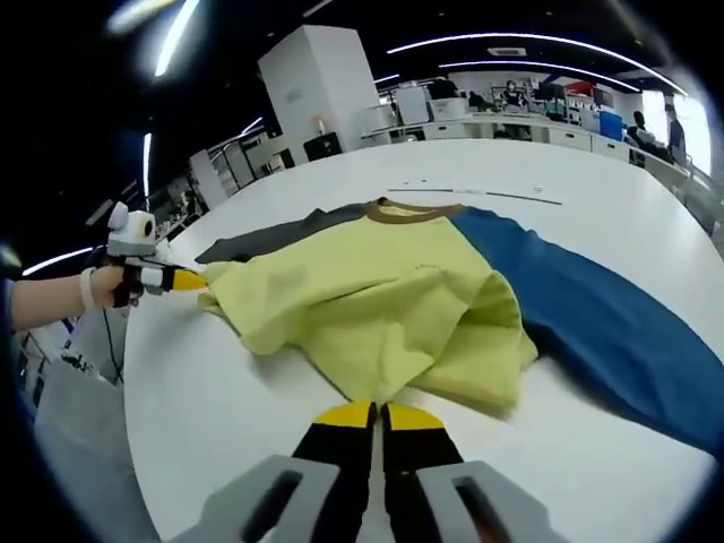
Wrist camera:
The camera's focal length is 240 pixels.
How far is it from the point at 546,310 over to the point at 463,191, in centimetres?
Roughly 25.4 cm
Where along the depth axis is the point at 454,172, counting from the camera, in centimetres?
Roughly 40.7 cm
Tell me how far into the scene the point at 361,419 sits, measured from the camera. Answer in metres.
Roughly 0.089 m
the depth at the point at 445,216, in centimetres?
Roughly 25.7 cm
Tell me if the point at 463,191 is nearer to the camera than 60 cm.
Yes
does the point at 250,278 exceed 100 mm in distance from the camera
Yes
